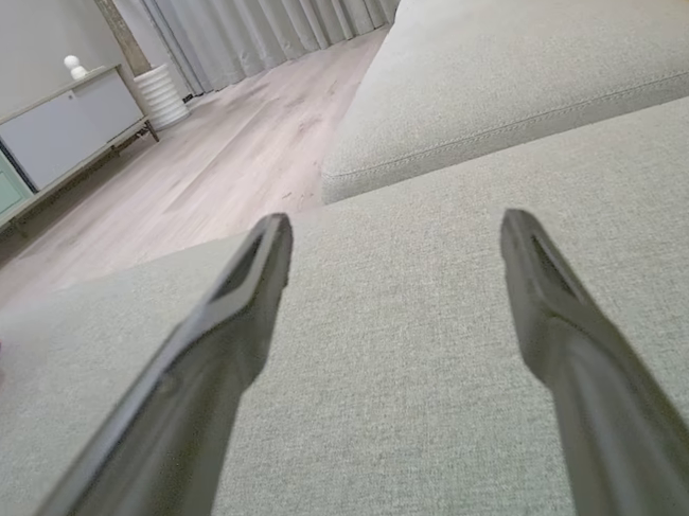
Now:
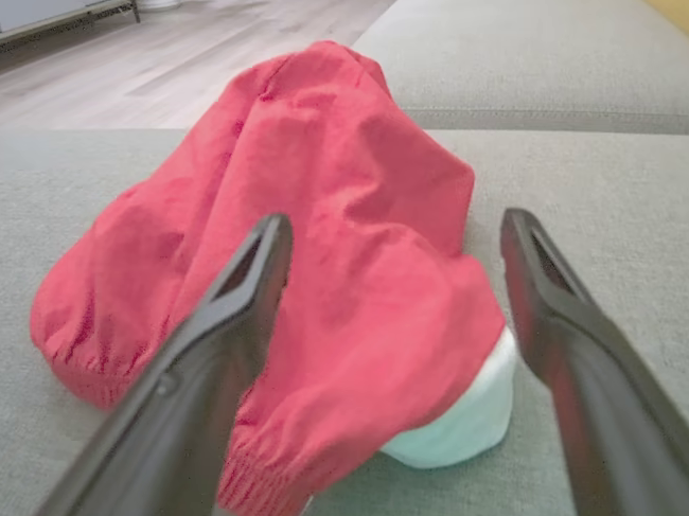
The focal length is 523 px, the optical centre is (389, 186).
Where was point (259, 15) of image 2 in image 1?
[263, 98]
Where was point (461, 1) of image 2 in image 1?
[438, 30]
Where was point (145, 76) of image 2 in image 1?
[176, 189]
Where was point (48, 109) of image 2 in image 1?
[98, 248]
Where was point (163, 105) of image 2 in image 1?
[199, 211]
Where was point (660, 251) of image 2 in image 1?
[688, 234]
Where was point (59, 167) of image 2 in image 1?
[109, 317]
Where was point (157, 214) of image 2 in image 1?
hidden
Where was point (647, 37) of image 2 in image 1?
[625, 6]
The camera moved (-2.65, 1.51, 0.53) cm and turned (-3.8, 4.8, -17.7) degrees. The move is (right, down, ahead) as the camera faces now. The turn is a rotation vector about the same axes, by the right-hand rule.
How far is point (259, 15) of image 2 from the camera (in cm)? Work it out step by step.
Same point in image 1: (263, 98)
Lens distortion: small
Corrected for the turn = (263, 98) rotated by (3.8, -4.8, 17.7) degrees = (254, 17)
Shift in x = 254 - 259 = -5 px, too small to triangulate
Depth by eye ≈ 288.8 cm
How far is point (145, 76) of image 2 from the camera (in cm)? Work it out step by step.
Same point in image 1: (176, 189)
Lens distortion: small
Corrected for the turn = (176, 189) rotated by (3.8, -4.8, 17.7) degrees = (137, 79)
Shift in x = 137 - 145 = -8 px, too small to triangulate
Depth by eye ≈ 197.1 cm
